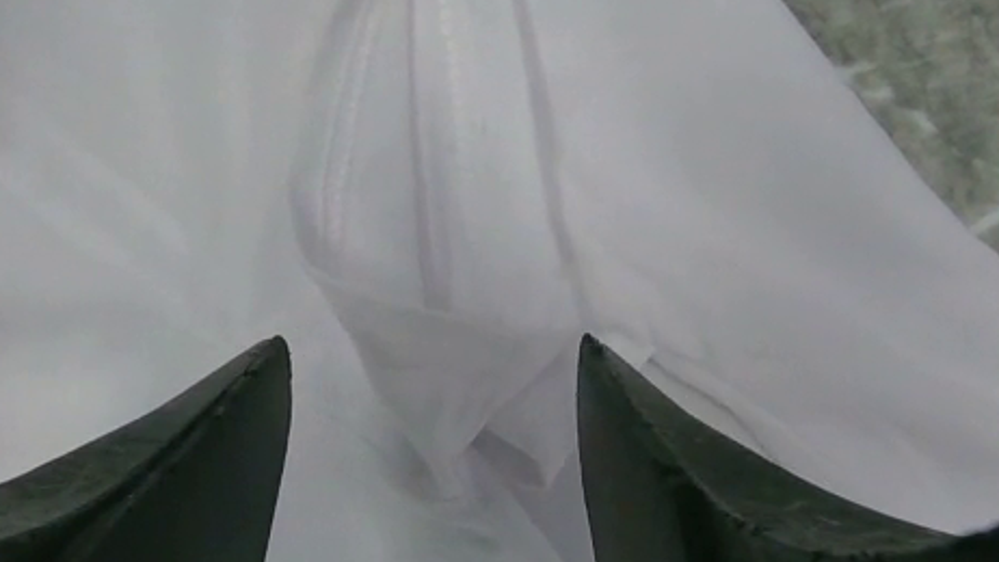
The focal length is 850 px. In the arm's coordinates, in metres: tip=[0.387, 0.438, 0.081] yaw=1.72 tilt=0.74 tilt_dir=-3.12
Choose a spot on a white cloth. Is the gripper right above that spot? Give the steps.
White cloth: at (336, 44)
Going straight down, the gripper lands at: (414, 296)
Gap right in the image ≈ -0.017 m
Gap up in the image ≈ 0.060 m
Image right, in the arm's axes = (cos(yaw), sin(yaw)) = (cos(1.72), sin(1.72)) = (-0.149, 0.989)
Image up, in the arm's axes = (-sin(yaw), cos(yaw)) = (-0.989, -0.149)
Move = gap right × image right + gap up × image up = -0.017 × (-0.149, 0.989) + 0.060 × (-0.989, -0.149) = (-0.057, -0.026) m
Target = tip + move = (0.387, 0.438) + (-0.057, -0.026) = (0.330, 0.412) m
Length of the move = √((-0.057)² + (-0.026)²) = 0.063 m
Lined up (within 0.02 m)? 0.063 ≥ 0.02, so no
